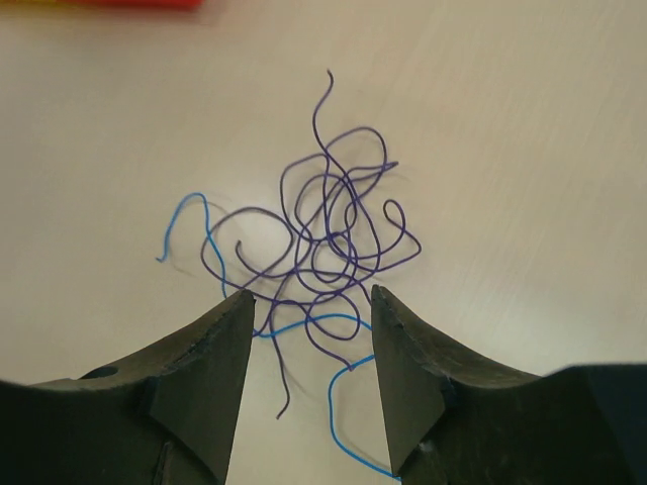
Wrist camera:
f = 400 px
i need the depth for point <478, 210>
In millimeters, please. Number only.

273

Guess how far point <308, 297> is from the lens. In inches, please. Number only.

10.9

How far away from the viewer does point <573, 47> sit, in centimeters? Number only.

28.4

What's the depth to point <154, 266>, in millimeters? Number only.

293

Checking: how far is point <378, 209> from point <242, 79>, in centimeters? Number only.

15.0

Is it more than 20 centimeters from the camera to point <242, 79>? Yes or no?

yes

